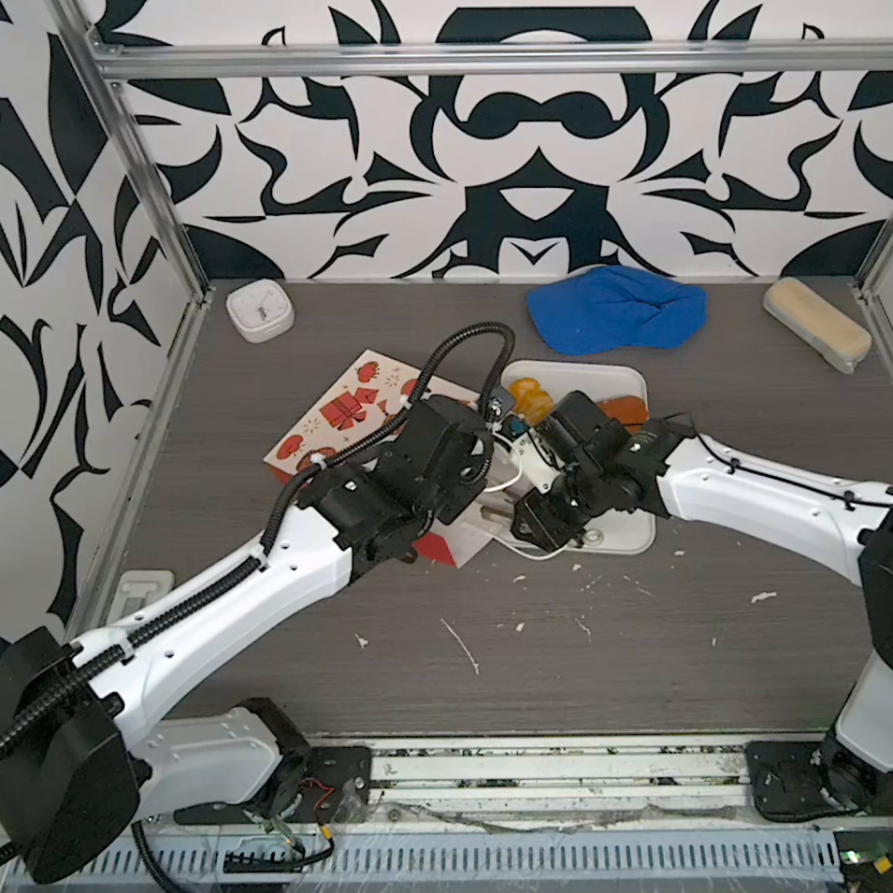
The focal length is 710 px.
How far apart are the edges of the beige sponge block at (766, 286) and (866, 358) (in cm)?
18.9
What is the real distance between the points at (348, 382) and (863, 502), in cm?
65.8
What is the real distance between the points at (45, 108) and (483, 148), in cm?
57.7
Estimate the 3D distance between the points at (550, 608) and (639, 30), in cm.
75.8
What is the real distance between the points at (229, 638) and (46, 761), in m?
0.112
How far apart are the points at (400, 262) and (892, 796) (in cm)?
98.4
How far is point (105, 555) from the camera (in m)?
0.972
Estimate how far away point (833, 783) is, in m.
0.671
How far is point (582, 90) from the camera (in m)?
1.006
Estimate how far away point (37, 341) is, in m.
0.866
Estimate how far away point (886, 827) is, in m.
0.730
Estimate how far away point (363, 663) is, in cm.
84.4
